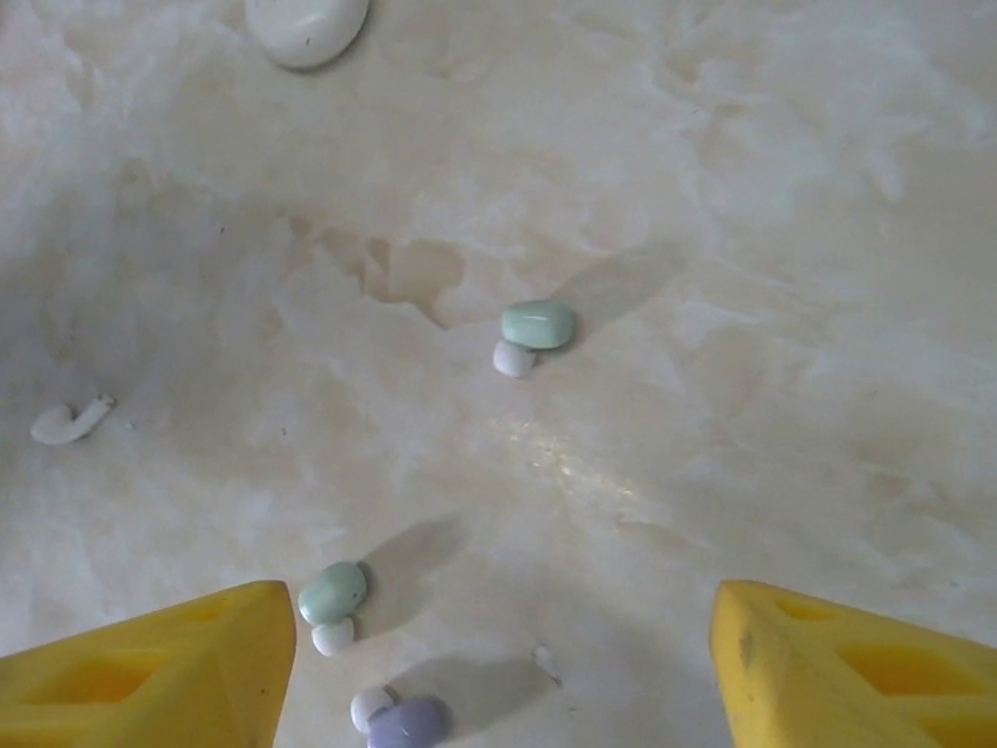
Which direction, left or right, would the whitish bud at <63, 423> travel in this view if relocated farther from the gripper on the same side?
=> Left
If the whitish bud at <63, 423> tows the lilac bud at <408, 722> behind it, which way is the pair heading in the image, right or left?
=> Left
